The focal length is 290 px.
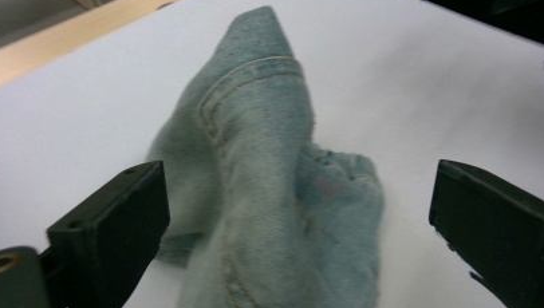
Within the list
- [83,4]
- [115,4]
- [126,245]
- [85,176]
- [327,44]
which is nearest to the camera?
[126,245]

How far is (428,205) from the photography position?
24.3cm

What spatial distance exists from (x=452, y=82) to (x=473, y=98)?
3.0 cm

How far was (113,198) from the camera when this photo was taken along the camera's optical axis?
6.7 centimetres

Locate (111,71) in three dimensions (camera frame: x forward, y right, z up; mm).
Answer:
(324, -180, 93)

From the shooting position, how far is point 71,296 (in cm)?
6.0

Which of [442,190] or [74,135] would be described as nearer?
[442,190]

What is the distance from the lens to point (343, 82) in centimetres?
32.9

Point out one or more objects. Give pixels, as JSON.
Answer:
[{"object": "denim", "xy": [260, 145]}]

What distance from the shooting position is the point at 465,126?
0.296 metres

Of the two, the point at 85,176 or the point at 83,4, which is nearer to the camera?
the point at 85,176

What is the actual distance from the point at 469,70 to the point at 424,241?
24.4 cm

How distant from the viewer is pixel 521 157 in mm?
275

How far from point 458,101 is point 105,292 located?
36.4 centimetres

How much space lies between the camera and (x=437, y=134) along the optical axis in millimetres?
289

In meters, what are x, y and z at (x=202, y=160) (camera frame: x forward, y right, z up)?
(0.146, -0.035, -0.003)

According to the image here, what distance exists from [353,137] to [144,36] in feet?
0.938

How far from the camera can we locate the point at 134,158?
10.20 inches
